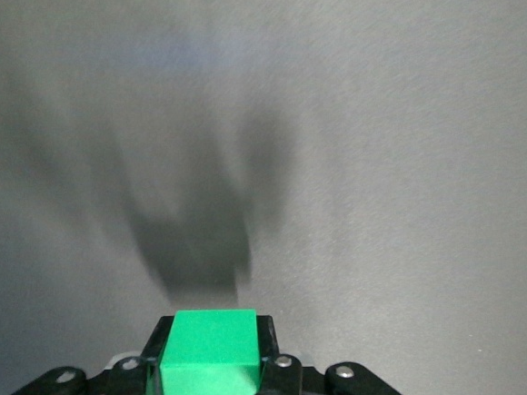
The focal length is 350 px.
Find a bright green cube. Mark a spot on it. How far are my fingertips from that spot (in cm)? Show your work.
Where the fingertips would meet: at (216, 351), depth ~ 16.4 cm
Bright green cube: at (211, 361), depth ~ 12.0 cm
Forward = object depth - fingertip depth = 12.0 - 16.4 = -4.4 cm
Right of the fingertips ~ 0.1 cm
Down from the fingertips ~ -1.3 cm
Straight-line distance = sqrt(forward**2 + right**2 + down**2) = sqrt((-4.4)**2 + 0.1**2 + (-1.3)**2) = 4.6 cm
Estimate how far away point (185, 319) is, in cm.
14.5
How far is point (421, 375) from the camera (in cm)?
19.9
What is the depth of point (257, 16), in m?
0.14
